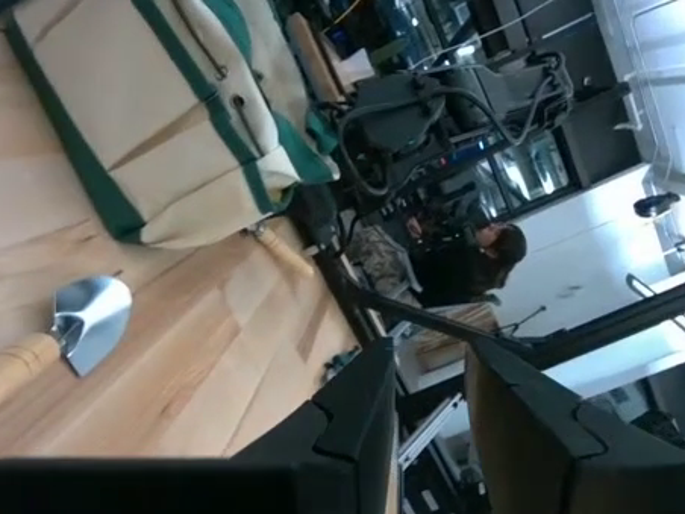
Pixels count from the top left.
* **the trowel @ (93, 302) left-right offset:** Left: 17.4 cm
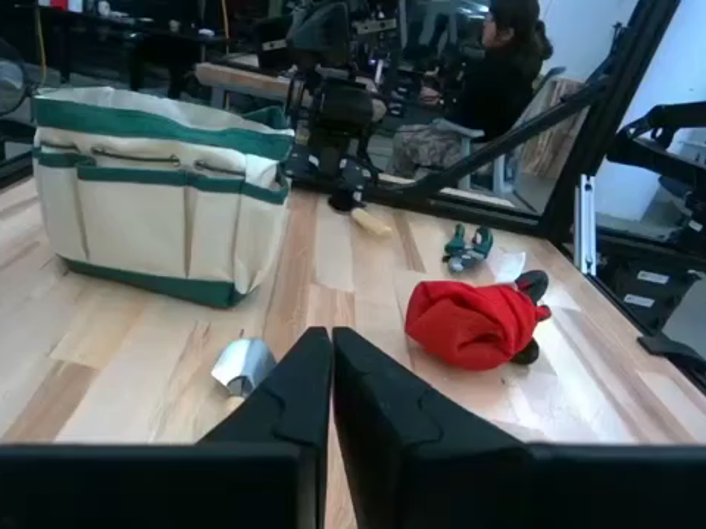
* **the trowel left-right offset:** Left: 4.1 cm
